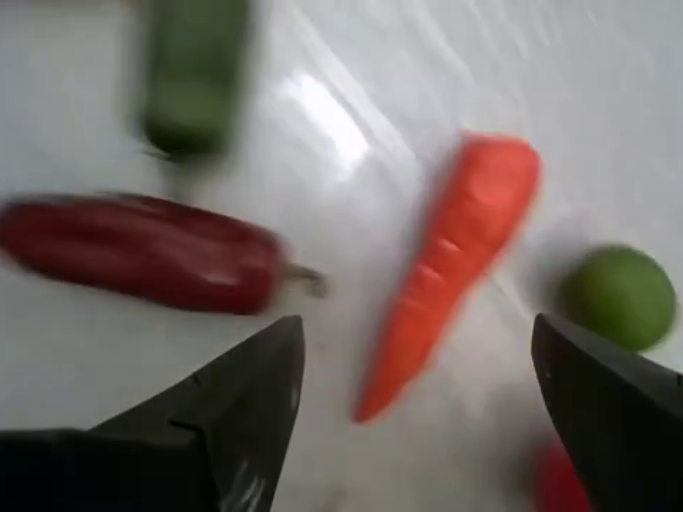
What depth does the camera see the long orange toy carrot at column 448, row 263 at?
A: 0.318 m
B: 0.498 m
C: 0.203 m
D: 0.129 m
C
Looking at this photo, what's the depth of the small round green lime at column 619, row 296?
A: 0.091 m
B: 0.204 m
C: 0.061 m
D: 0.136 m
B
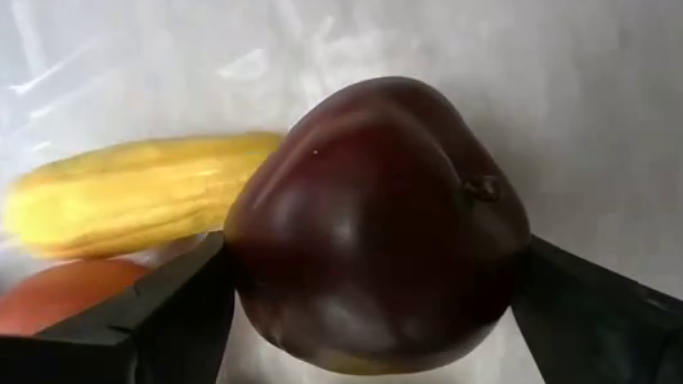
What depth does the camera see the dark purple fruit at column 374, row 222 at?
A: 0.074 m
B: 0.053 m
A
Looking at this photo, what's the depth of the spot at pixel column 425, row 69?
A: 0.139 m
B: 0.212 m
A
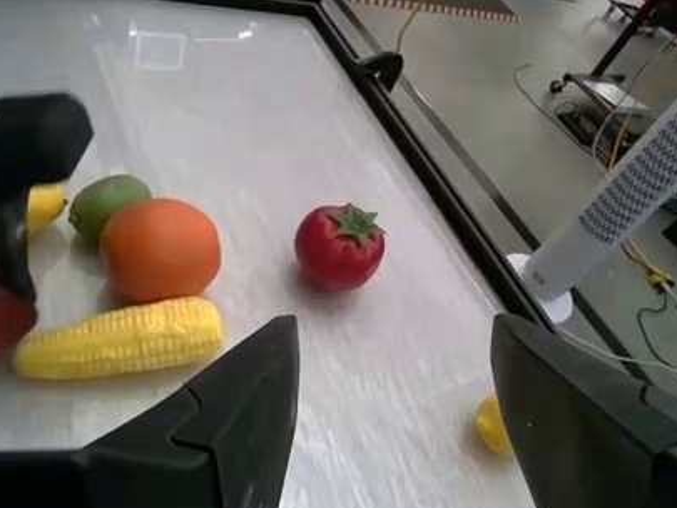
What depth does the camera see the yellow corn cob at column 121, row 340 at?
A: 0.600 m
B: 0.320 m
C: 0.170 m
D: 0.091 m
B
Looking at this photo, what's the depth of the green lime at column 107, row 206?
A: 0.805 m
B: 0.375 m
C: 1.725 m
B
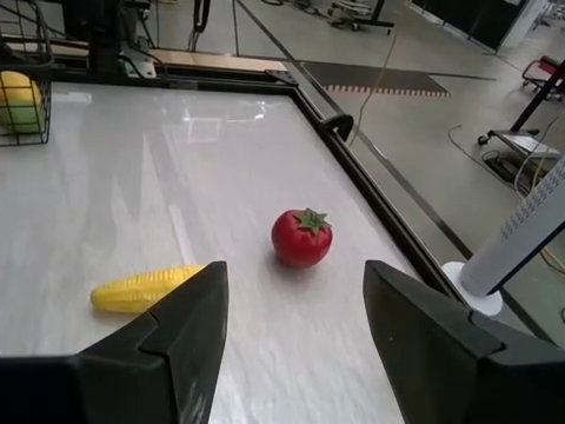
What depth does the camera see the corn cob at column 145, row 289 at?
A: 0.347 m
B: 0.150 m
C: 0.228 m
A
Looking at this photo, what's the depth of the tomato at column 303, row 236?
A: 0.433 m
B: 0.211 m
A
